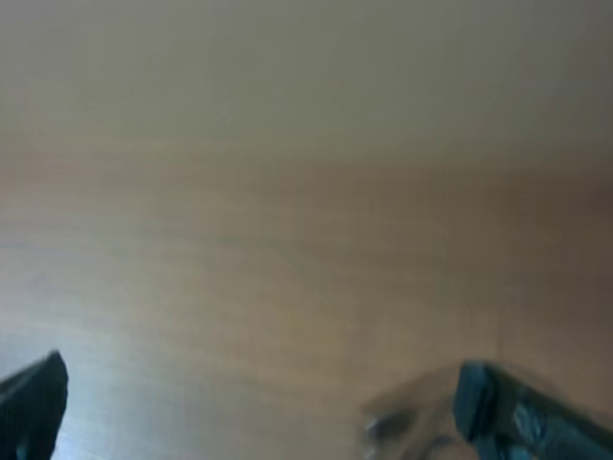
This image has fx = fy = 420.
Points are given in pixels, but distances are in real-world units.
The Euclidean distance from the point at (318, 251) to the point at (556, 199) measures 0.23 meters.
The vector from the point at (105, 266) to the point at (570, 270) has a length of 0.41 meters.
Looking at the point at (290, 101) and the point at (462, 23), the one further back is the point at (290, 101).
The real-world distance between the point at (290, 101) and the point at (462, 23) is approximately 0.23 meters.
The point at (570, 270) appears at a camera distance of 0.35 meters.
